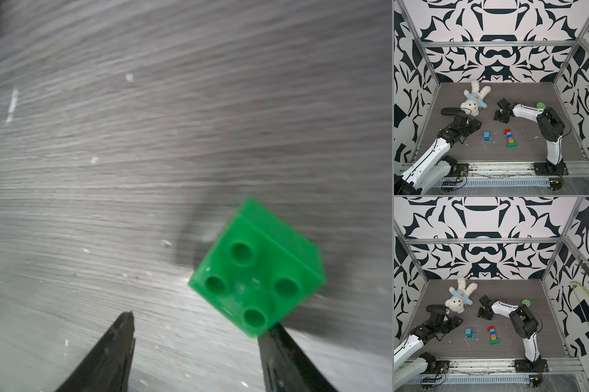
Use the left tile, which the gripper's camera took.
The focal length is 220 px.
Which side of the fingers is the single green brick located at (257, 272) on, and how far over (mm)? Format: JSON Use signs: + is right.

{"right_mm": 18}

